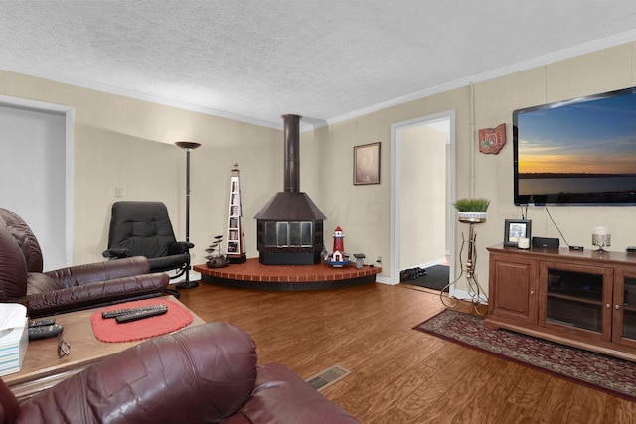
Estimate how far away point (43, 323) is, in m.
1.16
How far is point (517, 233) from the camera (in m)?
2.71
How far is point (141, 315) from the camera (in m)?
1.26
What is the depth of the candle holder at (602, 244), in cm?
230.9
